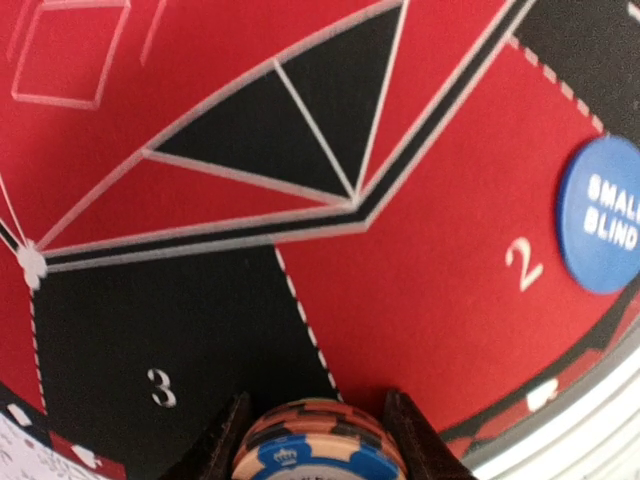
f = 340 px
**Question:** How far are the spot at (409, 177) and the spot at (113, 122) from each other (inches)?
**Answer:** Around 3.3 inches

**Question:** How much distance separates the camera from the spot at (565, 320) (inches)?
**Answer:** Around 3.4 inches

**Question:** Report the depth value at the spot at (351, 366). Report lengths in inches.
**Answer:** Around 3.6 inches

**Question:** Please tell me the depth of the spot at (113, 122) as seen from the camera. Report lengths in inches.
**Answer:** Around 3.2 inches

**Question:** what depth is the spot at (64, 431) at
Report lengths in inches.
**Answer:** Around 4.0 inches

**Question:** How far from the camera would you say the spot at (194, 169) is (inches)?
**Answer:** Around 3.3 inches

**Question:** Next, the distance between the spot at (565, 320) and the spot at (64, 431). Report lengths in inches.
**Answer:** Around 7.8 inches

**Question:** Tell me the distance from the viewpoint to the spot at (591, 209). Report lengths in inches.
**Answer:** Around 3.1 inches

